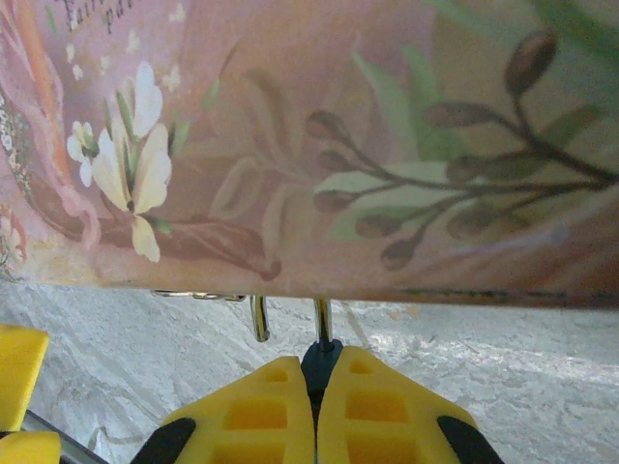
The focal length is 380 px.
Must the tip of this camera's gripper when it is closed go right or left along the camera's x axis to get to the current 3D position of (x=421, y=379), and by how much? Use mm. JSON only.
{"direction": "right", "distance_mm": 39}

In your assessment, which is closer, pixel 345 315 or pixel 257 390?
pixel 257 390

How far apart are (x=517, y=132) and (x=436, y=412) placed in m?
0.05

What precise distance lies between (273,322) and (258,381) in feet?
0.32

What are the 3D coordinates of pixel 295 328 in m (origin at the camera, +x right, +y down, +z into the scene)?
(-0.007, 0.042, 0.167)

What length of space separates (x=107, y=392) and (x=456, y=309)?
29.1cm

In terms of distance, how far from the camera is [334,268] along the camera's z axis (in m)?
0.06

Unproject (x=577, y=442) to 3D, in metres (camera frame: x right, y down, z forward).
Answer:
(0.079, 0.062, 0.111)

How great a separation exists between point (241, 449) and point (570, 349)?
98mm

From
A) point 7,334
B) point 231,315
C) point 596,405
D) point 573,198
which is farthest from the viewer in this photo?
point 231,315

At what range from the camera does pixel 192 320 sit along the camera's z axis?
0.21 metres

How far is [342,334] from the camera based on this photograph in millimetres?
153

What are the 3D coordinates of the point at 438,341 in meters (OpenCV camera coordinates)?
(0.044, 0.038, 0.130)

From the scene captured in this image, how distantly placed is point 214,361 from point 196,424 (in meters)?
0.15

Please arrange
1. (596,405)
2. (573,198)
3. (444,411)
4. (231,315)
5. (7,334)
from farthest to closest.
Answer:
(231,315) → (7,334) → (596,405) → (444,411) → (573,198)

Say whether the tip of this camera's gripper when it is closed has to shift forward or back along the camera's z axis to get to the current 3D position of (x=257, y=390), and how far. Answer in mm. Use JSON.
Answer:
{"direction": "back", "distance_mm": 20}

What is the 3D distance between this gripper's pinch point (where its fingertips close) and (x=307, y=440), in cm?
3.5

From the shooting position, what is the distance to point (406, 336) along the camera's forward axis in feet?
0.45

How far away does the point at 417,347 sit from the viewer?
0.443 ft

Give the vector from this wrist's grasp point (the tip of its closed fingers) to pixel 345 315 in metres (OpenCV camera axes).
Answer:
(0.013, -0.002, 0.057)

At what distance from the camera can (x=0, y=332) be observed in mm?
135

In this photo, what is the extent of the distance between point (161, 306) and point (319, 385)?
0.18 meters

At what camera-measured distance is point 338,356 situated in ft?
0.29

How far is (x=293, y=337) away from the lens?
0.556 ft

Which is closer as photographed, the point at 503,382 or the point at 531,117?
the point at 531,117

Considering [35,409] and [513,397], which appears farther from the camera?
[35,409]

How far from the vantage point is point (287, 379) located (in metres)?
0.08
